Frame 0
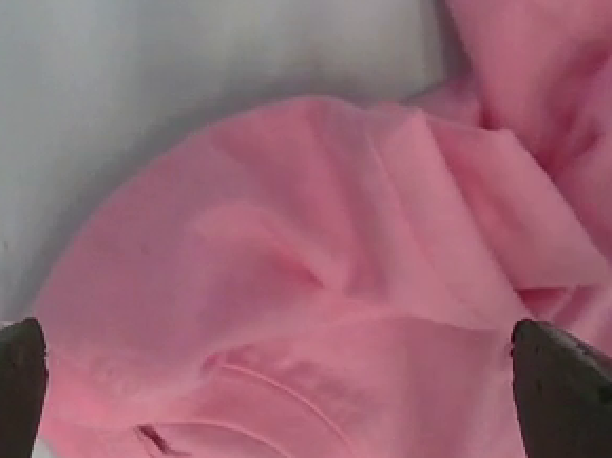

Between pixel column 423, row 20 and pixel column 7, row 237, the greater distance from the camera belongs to pixel column 423, row 20.
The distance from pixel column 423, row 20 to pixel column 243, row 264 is 9.1 cm.
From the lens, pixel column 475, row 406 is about 28.9 cm away.
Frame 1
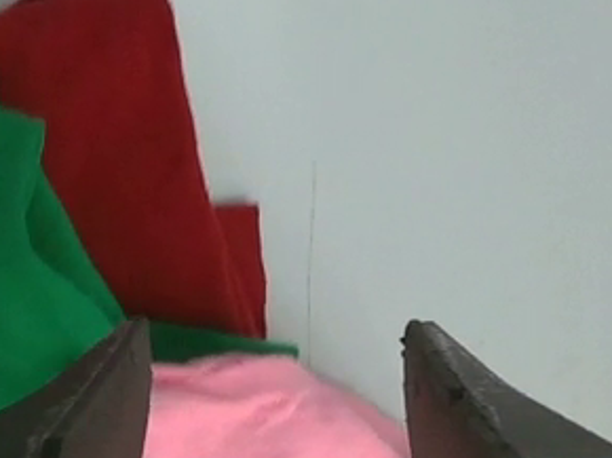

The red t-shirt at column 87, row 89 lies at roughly 26.8 cm from the camera.
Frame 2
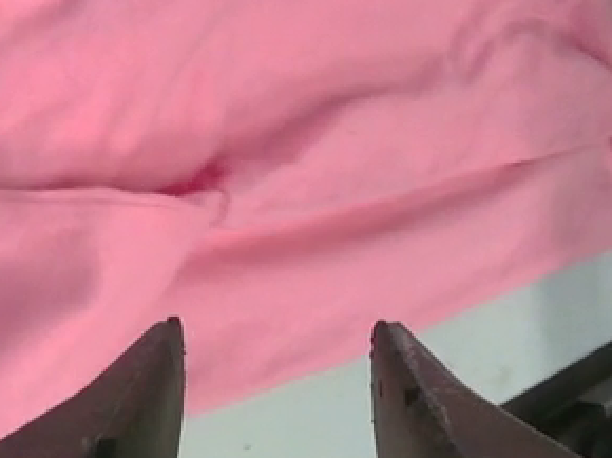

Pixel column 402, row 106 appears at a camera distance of 37.6 cm.
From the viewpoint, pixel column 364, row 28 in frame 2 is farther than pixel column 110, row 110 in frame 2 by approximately 10.4 cm.
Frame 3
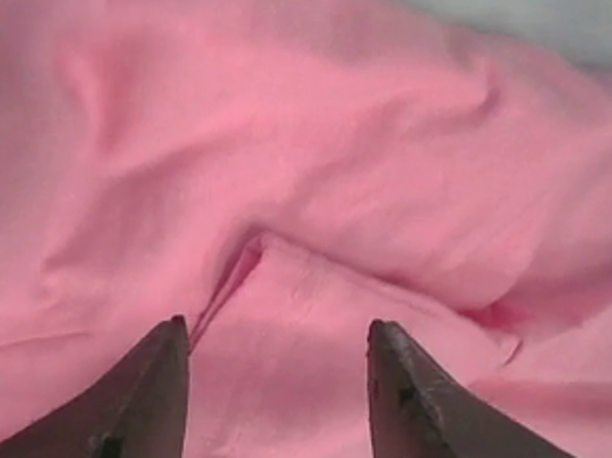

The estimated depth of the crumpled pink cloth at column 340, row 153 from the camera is 22.9 cm.
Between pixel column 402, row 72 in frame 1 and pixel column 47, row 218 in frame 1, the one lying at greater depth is pixel column 402, row 72 in frame 1.
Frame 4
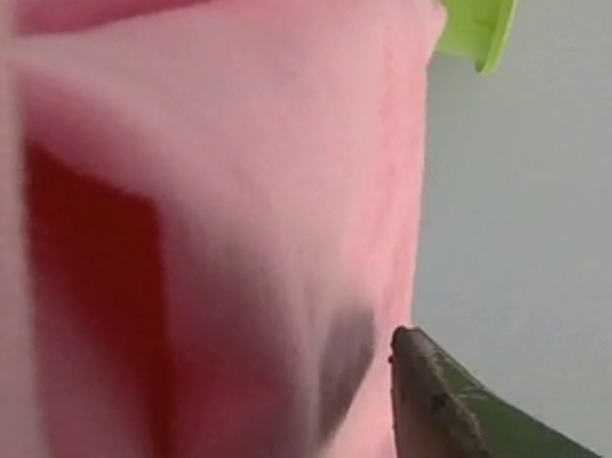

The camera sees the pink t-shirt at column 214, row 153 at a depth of 8.8 cm.
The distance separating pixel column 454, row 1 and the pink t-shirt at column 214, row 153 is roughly 39.4 cm.
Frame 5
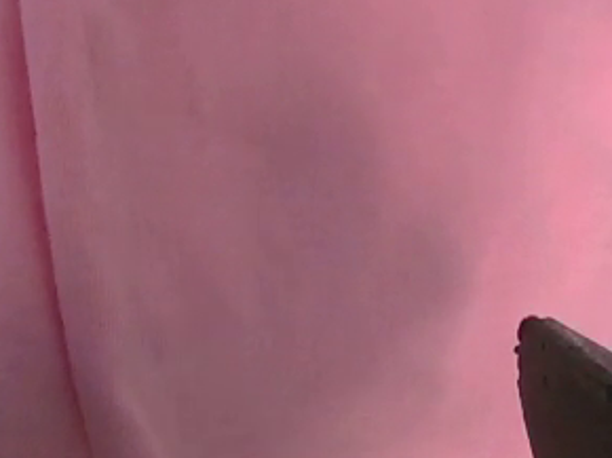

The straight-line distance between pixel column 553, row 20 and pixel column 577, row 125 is 2.8 cm.
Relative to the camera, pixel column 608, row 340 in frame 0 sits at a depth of 31.5 cm.
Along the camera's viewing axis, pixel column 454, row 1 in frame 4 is 45.3 cm out.
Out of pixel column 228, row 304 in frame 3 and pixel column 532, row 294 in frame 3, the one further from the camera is pixel column 532, row 294 in frame 3.
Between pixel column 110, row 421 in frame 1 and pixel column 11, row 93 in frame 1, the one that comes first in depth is pixel column 110, row 421 in frame 1.
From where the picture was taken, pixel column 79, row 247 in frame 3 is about 19.4 cm away.
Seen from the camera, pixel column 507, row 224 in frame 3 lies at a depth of 26.9 cm.
